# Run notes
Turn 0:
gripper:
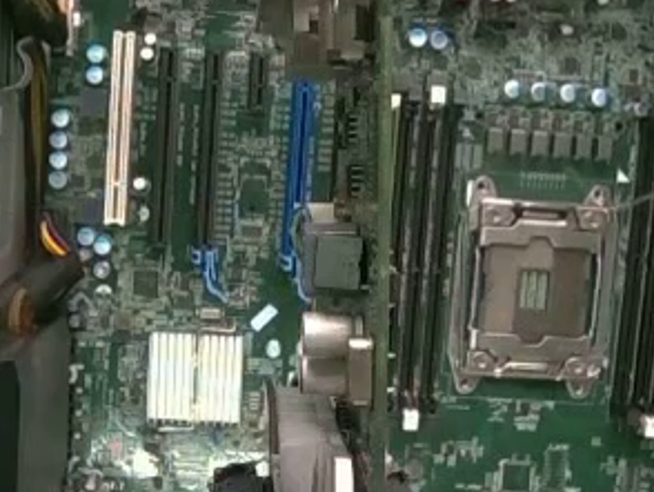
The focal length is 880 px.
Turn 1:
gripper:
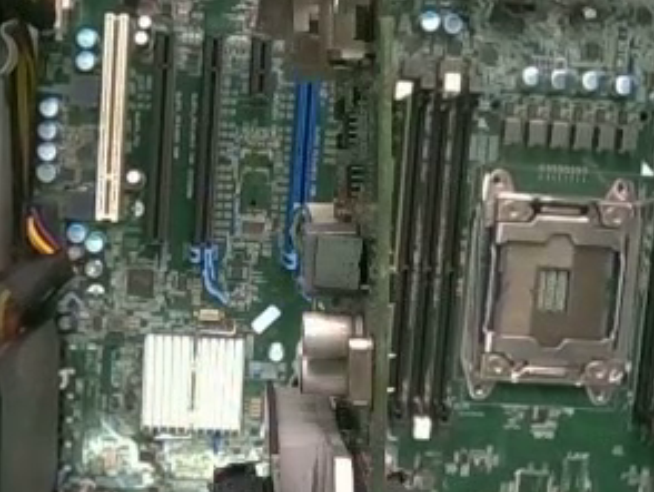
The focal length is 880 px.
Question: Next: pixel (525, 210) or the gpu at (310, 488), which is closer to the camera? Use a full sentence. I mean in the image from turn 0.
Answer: Comparing pixel (525, 210) with the gpu at (310, 488), the nearer to the camera is the gpu at (310, 488).

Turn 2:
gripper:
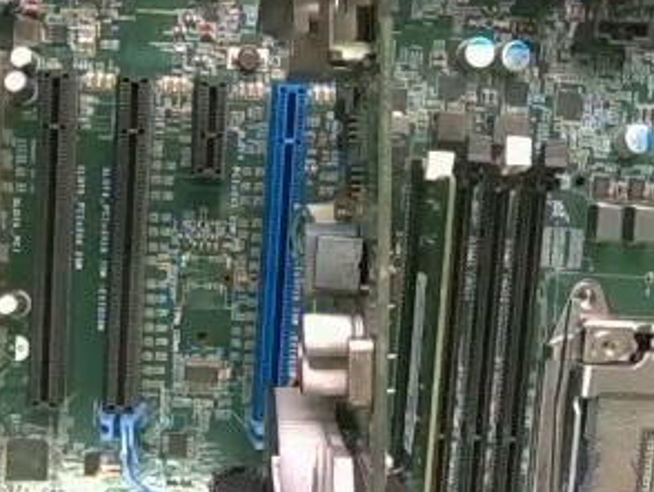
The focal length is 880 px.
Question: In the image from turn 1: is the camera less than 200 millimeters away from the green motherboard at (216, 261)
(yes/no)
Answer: No

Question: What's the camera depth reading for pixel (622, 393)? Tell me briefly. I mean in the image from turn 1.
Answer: Pixel (622, 393) lies at roughly 408 millimeters from the camera.

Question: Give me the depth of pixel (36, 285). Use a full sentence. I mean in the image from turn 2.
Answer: Seen from the camera, pixel (36, 285) lies at a depth of 228 millimeters.

